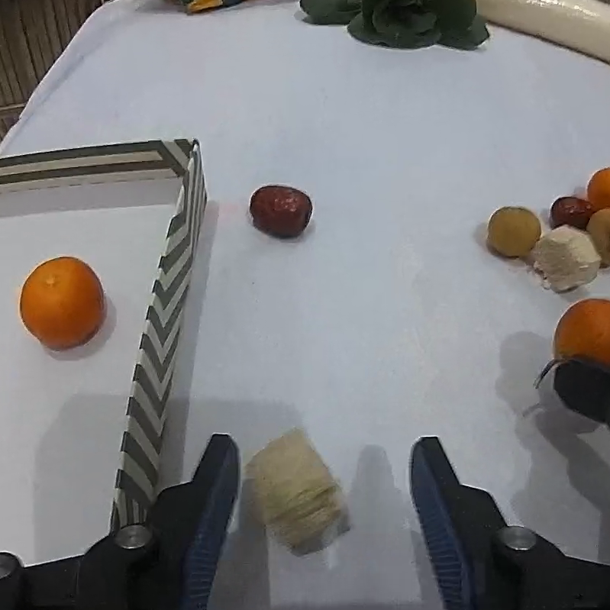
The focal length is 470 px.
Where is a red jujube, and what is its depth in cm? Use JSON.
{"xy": [281, 209], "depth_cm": 19.2}
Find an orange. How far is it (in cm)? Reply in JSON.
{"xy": [596, 333], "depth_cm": 13.1}
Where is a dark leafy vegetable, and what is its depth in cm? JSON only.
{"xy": [405, 8], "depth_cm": 33.7}
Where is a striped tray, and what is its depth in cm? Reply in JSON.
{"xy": [159, 328], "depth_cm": 13.9}
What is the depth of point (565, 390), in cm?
13.4
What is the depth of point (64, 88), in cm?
28.7
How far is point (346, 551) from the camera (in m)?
0.134
